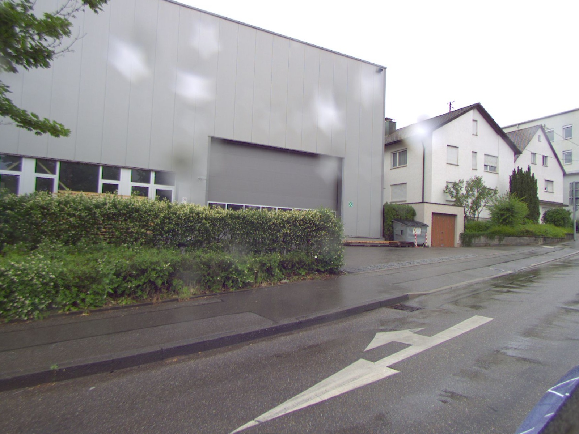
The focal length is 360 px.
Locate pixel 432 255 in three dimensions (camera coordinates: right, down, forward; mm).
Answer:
(5647, 1475, 14538)

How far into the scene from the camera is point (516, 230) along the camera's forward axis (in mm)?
22507

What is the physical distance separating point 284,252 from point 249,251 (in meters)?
0.84

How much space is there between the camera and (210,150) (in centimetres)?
1794

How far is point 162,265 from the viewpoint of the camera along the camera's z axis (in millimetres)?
6007

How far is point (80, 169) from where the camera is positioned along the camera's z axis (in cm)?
1483

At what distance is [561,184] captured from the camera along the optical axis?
43.4m

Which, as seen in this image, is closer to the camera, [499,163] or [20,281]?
[20,281]

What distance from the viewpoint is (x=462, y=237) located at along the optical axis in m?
24.6

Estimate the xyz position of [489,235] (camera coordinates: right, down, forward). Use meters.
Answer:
(12.65, 1.13, 23.53)

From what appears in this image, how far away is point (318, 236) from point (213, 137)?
36.2ft

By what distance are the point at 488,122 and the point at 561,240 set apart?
1106 centimetres

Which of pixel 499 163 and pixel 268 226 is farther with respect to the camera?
pixel 499 163

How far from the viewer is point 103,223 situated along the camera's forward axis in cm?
699

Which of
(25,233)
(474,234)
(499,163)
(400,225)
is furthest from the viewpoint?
(499,163)

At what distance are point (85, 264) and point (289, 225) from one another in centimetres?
435

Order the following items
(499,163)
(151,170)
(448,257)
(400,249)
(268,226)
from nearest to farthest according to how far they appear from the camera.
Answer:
(268,226) < (448,257) < (151,170) < (400,249) < (499,163)

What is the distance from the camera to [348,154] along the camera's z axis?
2142 centimetres

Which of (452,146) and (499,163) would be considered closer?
(452,146)

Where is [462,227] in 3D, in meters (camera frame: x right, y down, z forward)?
(11.51, 0.66, 24.61)

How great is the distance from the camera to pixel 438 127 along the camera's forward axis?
27368 mm

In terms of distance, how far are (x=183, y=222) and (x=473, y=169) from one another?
27.5m

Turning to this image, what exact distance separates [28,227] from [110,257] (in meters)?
1.83
